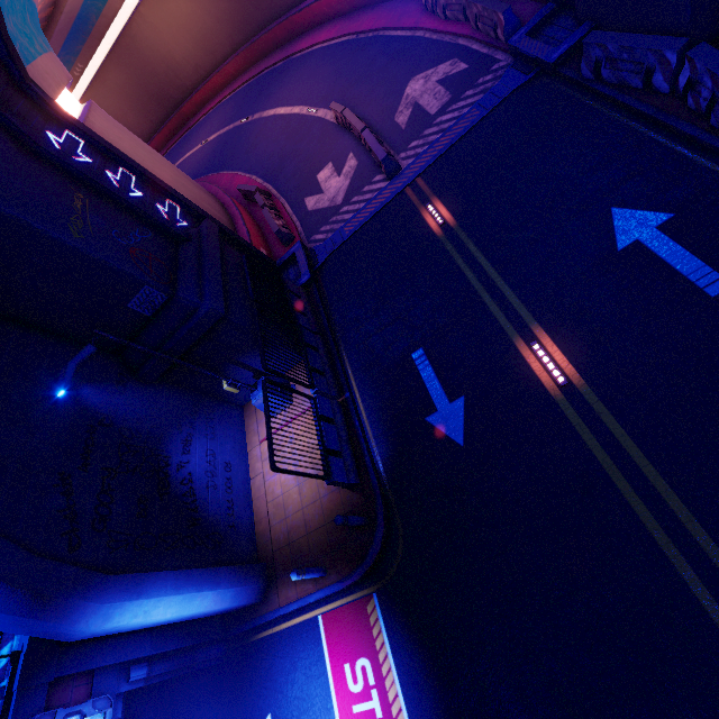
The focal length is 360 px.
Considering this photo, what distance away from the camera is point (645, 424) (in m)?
6.48

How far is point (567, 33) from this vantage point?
34.8 ft

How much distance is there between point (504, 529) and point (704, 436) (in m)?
3.75

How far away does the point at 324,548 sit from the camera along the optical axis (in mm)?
9367

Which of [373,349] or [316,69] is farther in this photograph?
[316,69]

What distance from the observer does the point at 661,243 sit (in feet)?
24.2

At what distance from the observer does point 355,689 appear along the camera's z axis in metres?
7.86

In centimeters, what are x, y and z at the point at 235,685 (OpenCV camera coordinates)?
(-336, 884, 974)

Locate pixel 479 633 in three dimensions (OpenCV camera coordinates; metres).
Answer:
(2.29, 5.23, 6.87)

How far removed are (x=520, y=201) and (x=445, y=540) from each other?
8.82 meters

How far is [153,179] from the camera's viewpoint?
11.7 metres

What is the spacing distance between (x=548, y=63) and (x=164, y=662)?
63.7ft

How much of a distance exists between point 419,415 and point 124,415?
8.06 meters

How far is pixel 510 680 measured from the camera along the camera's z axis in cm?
635

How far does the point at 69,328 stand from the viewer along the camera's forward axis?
9625 mm

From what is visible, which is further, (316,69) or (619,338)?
(316,69)

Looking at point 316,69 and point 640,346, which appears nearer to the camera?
point 640,346

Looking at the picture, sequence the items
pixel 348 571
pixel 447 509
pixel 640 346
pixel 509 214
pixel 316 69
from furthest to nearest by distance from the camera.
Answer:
pixel 316 69 > pixel 509 214 > pixel 348 571 > pixel 447 509 > pixel 640 346

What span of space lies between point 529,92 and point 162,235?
1195 centimetres

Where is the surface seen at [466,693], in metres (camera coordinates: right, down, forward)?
(1.99, 6.18, 6.65)

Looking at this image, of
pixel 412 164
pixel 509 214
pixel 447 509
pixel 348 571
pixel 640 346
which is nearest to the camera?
pixel 640 346

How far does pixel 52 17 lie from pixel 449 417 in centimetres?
4327

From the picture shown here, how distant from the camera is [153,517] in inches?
354
